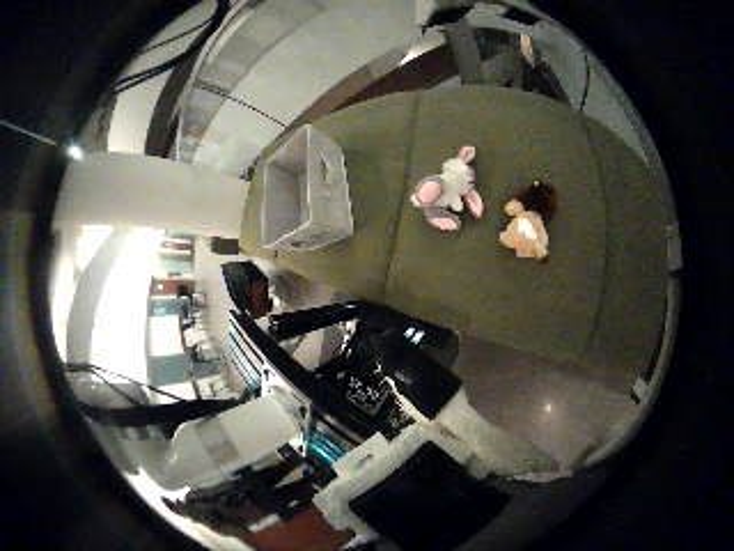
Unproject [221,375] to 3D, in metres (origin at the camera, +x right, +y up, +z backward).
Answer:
(-3.712, -2.701, -3.150)

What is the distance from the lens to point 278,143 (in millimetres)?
853

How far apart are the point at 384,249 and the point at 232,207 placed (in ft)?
4.50

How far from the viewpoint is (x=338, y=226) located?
0.45 m

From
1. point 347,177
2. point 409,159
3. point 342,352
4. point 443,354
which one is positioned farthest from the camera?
point 342,352

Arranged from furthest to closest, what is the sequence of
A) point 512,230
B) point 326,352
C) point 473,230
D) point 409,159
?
point 326,352
point 409,159
point 473,230
point 512,230

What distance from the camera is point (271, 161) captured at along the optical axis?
52.2 centimetres

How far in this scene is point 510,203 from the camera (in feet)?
0.81

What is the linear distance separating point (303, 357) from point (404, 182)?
1.52 meters

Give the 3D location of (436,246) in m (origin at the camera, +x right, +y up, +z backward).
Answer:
(0.173, 0.059, -0.390)

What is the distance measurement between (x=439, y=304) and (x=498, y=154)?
0.40 meters

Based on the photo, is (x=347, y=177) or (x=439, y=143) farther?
(x=347, y=177)

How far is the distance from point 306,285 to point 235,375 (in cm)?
324.0

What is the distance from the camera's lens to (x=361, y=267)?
1.667 feet

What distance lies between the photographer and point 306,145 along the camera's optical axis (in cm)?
48.7

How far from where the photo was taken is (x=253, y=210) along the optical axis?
3.118 feet

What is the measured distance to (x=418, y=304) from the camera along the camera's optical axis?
0.42 m

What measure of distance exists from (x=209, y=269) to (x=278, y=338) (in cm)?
517.1

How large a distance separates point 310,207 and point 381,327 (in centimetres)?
44.6

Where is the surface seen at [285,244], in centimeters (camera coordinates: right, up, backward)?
(-23.2, 7.9, -47.7)

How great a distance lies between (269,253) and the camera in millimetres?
811

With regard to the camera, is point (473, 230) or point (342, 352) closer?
point (473, 230)

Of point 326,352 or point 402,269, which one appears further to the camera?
point 326,352
